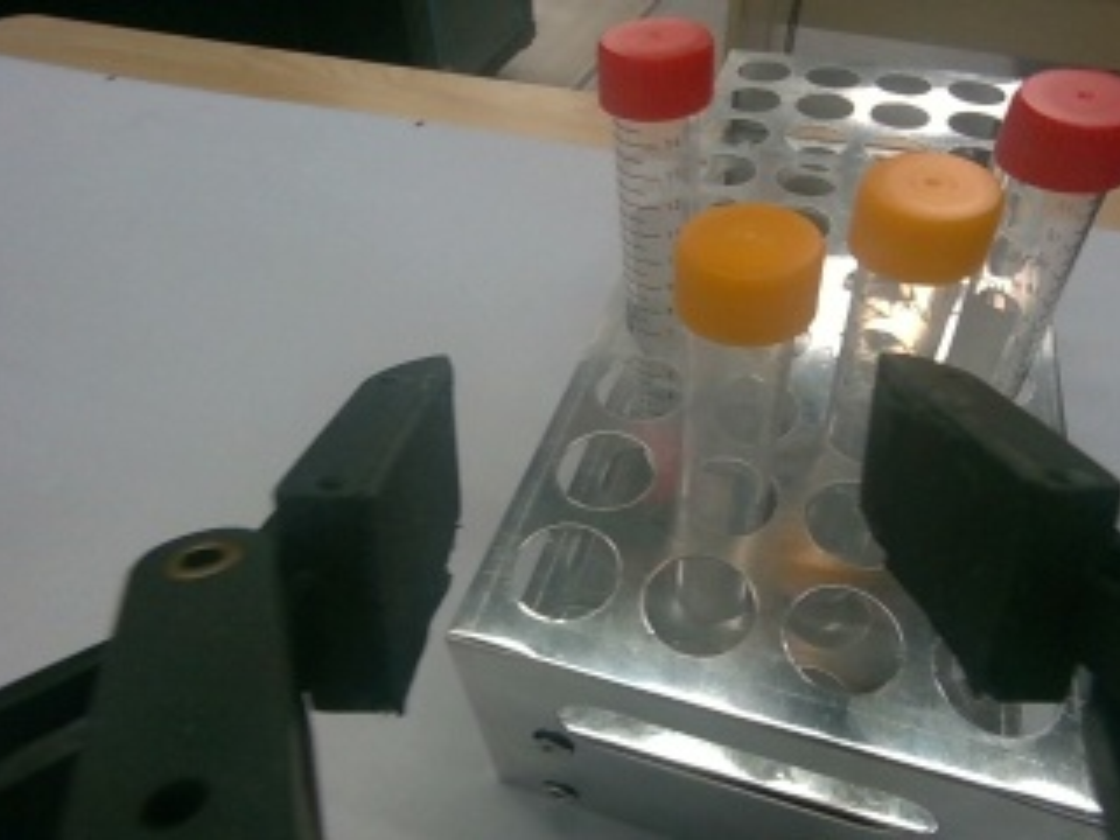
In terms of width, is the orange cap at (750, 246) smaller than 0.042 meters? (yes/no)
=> yes
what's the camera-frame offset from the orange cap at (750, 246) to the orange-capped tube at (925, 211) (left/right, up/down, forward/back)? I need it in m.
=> 0.026 to the right, then 0.006 up, then 0.005 forward
